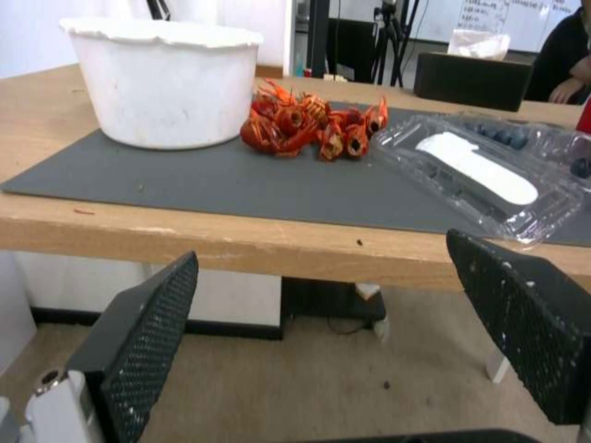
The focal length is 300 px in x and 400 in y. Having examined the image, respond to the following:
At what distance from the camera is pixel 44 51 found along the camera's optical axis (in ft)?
2.479

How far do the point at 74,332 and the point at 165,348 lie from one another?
1.356 m

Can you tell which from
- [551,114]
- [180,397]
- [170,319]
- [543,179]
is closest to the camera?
[170,319]

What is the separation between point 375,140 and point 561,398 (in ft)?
1.095

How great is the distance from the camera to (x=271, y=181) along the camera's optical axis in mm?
294

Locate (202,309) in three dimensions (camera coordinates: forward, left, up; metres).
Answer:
(1.143, 0.355, -0.246)

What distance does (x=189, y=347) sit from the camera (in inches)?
43.91

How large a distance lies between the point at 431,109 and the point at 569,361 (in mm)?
629

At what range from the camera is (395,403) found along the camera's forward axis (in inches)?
39.73

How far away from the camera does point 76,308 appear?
3.736 ft

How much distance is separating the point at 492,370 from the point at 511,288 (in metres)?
1.286

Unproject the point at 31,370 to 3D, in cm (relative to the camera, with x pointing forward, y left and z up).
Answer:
(102.0, 91.3, -38.1)

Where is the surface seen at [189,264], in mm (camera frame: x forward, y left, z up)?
(109, 39, -11)

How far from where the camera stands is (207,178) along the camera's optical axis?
288 mm

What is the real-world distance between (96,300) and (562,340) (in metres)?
1.349

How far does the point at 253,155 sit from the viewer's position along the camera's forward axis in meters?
0.339

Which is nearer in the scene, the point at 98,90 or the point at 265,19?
the point at 98,90

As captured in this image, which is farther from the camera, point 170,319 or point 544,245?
point 544,245

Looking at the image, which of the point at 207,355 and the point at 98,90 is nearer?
the point at 98,90

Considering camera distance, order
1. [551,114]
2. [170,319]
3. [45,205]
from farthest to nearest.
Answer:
[551,114] → [45,205] → [170,319]

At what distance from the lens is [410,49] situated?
2.509 meters

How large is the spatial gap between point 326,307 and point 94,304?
0.899 meters

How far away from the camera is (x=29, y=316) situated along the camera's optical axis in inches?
43.39
